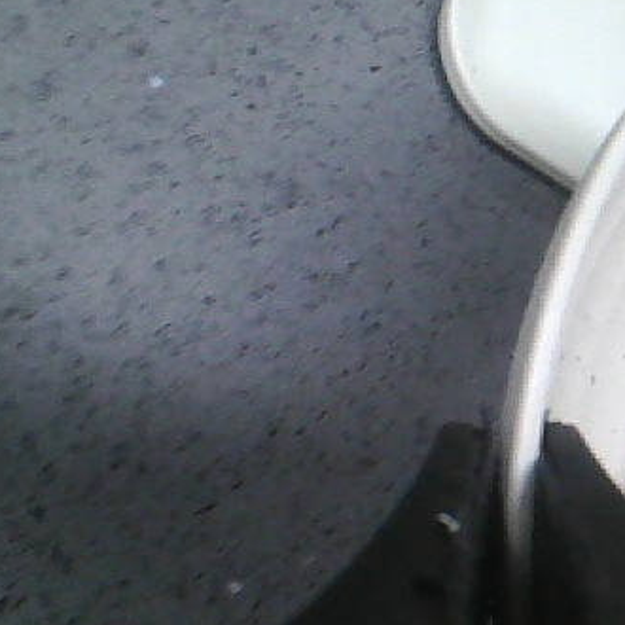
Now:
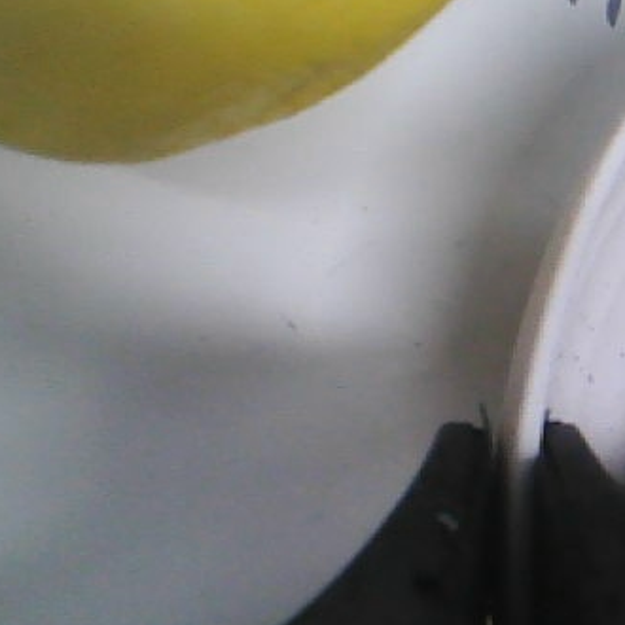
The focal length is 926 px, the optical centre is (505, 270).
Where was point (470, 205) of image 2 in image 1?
out of view
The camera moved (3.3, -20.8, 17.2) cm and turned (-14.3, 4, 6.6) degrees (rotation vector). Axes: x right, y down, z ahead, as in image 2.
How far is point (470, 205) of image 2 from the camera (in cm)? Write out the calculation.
In image 1: out of view, so can't triangulate
Depth ~ 16.9 cm
